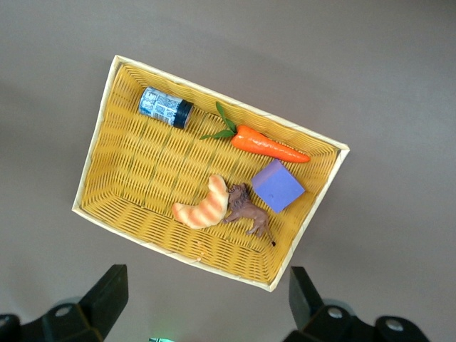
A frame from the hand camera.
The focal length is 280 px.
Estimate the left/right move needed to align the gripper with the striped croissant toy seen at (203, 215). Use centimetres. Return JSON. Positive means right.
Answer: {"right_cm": -3.3}
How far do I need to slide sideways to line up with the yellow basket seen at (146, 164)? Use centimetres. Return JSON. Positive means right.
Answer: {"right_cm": -14.2}
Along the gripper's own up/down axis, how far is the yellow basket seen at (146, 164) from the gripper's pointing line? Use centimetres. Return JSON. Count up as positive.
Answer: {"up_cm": 3.3}
